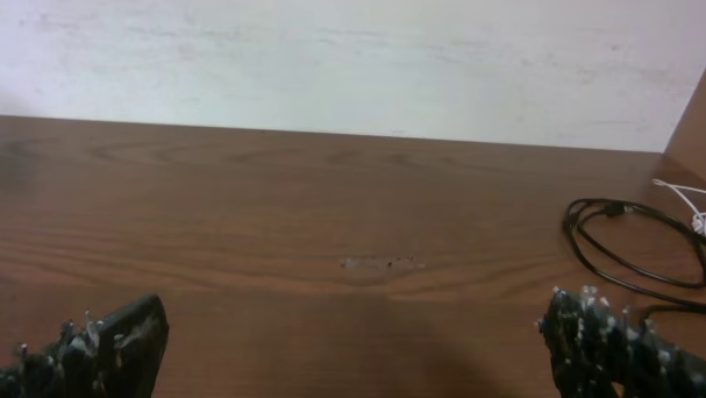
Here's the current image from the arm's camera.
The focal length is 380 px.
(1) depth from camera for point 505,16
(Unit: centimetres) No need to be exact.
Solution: 53cm
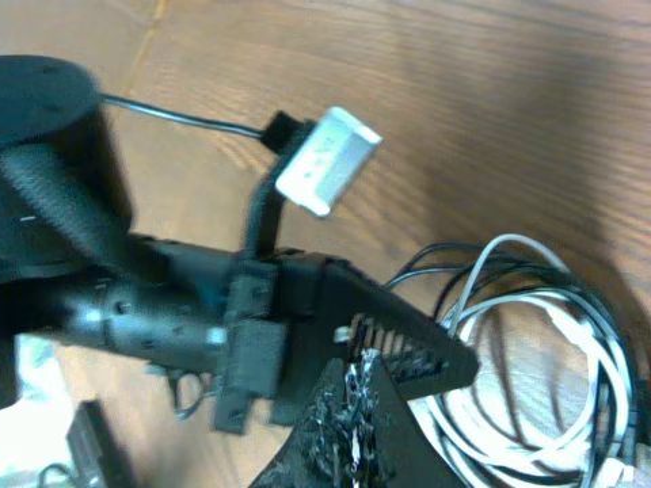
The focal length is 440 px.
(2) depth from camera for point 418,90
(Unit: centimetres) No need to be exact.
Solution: 36cm
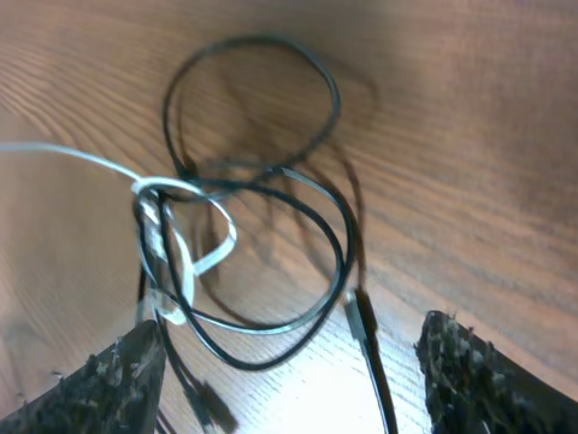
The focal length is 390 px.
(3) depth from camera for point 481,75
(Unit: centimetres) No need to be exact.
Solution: 21cm
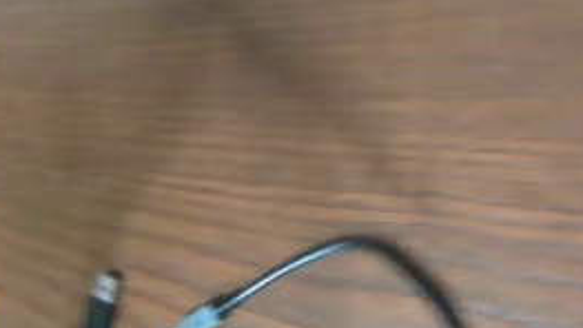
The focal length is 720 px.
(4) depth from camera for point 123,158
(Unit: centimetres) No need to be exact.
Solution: 36cm
